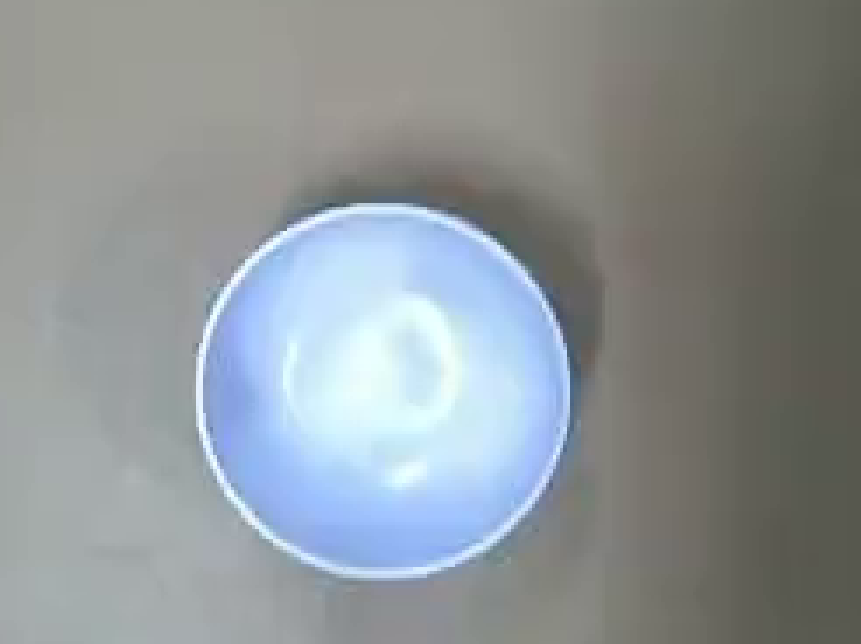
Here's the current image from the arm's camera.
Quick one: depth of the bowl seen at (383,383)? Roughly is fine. 52 cm
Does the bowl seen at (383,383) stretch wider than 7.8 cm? Yes
